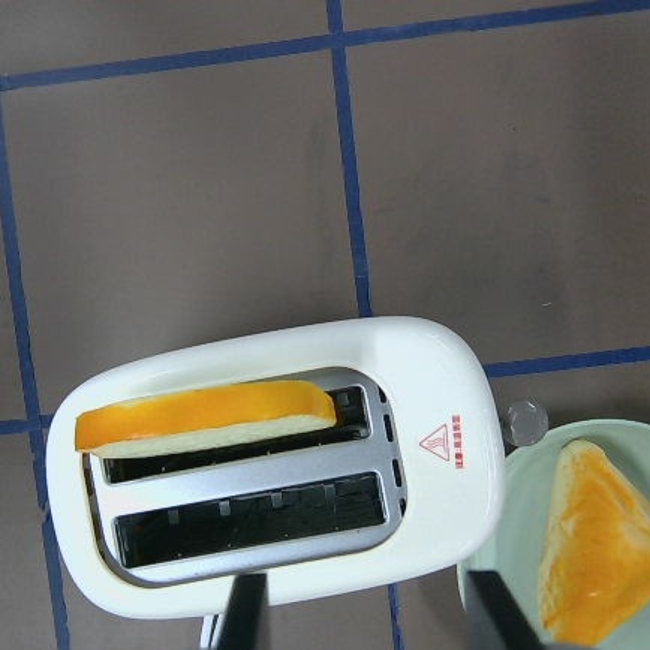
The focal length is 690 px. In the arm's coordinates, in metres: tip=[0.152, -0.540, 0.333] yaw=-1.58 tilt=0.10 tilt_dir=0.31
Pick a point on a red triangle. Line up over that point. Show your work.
Red triangle: pixel (436, 442)
Going straight down, the gripper lands at: (352, 479)
Gap right in the image ≈ 0.040 m
Gap up in the image ≈ 0.018 m
Image right, in the arm's axes = (cos(yaw), sin(yaw)) = (cos(-1.58), sin(-1.58)) = (-0.009, -1.000)
Image up, in the arm's axes = (-sin(yaw), cos(yaw)) = (1.000, -0.009)
Move = gap right * image right + gap up * image up = 0.040 * (-0.009, -1.000) + 0.018 * (1.000, -0.009) = (0.018, -0.040) m
Goal = tip + move = (0.152, -0.540) + (0.018, -0.040) = (0.170, -0.580) m
Length of the move = sqrt(0.018^2 + (-0.040)^2) = 0.044 m
Lined up already (within 0.02 m)? 0.044 >= 0.02, so no
